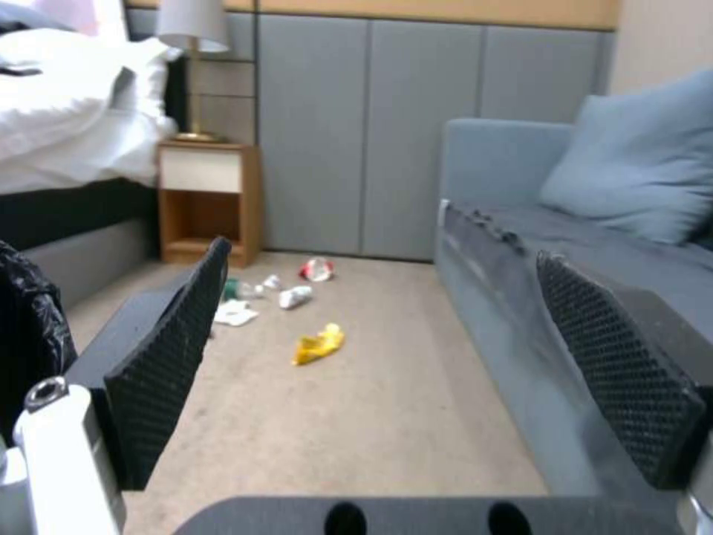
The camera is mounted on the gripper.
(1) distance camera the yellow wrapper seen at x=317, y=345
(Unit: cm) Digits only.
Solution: 102.3
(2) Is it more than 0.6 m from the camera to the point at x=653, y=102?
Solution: Yes.
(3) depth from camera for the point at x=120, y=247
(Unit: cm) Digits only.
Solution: 146.9
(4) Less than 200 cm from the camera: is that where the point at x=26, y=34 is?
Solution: Yes.
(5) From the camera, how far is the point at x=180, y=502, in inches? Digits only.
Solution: 22.7
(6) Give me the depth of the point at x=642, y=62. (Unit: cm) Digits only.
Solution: 158.4
